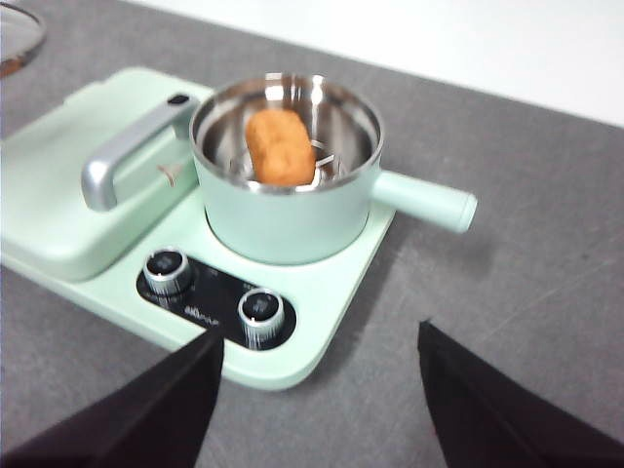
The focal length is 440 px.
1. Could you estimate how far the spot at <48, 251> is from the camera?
Around 0.337 meters
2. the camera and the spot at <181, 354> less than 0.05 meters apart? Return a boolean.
False
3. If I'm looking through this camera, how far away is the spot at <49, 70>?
Around 0.696 meters
